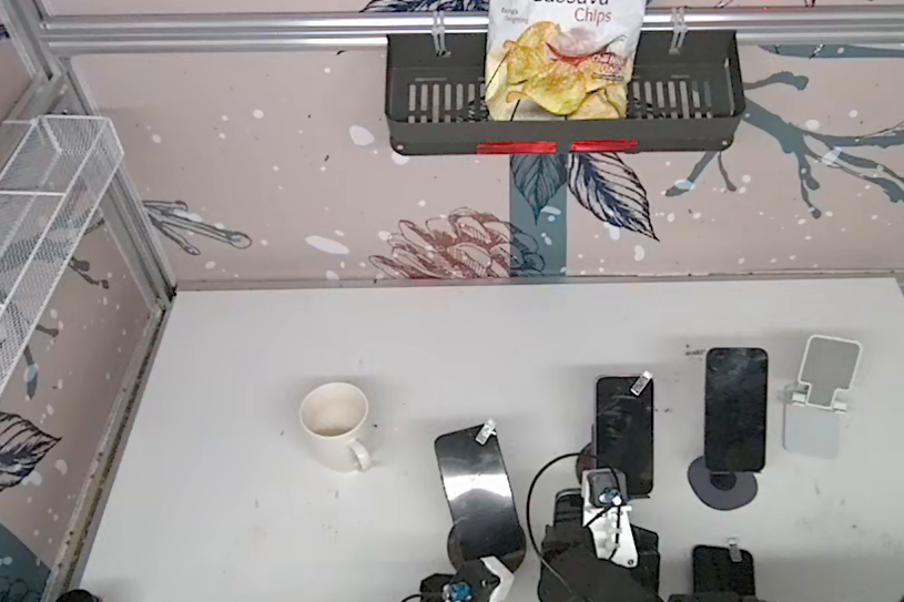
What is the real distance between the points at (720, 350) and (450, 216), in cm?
46.6
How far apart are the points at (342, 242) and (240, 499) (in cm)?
42.6
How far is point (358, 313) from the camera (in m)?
1.239
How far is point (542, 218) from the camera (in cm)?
120.3
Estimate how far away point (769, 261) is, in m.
1.265
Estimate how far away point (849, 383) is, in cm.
101.3
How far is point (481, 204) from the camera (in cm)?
118.3
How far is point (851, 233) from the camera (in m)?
1.221
